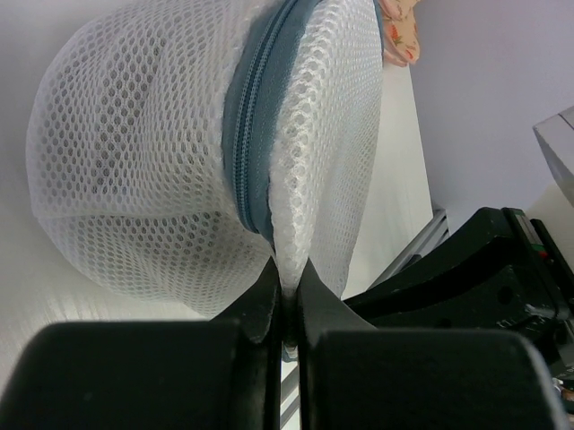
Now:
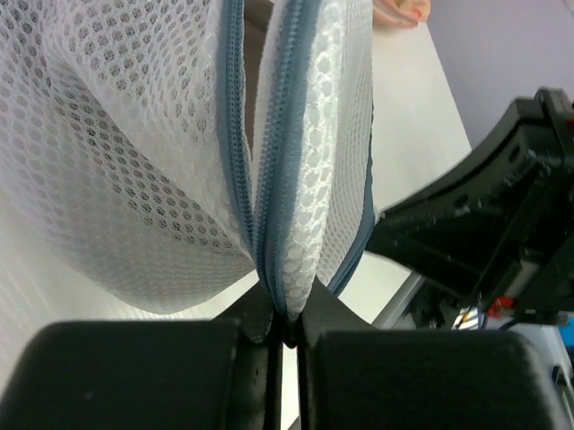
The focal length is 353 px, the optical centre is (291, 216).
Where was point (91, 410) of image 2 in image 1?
on the gripper
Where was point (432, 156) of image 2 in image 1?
[399, 184]
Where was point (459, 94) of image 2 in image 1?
[424, 136]
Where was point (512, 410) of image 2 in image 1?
on the gripper
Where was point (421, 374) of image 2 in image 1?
on the gripper
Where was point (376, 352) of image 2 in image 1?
on the gripper
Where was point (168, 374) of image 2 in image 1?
on the gripper
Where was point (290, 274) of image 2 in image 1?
moved
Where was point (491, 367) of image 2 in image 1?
on the gripper
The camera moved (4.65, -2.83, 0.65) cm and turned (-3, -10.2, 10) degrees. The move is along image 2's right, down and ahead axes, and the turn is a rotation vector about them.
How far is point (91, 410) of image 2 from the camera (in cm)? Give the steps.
Match in image 1: it moves with the camera, so can't triangulate
Depth by eye ≈ 3.0 cm
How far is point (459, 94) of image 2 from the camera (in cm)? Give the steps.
Match in image 1: (424, 136)
Lens distortion: small
Corrected for the turn = (424, 136) rotated by (3, 10.2, -10) degrees = (484, 78)
Parallax in x = 484 - 459 = 25 px
Pixels from centre = 484 - 291 = 193 px
Depth = (focal length · move right - pixels from centre · move ahead) / parallax = (353 · 4.65 - 193 · 0.65) / 25 = (1641.45 - 125.45) / 25 = 1516 / 25 = 60.6 cm
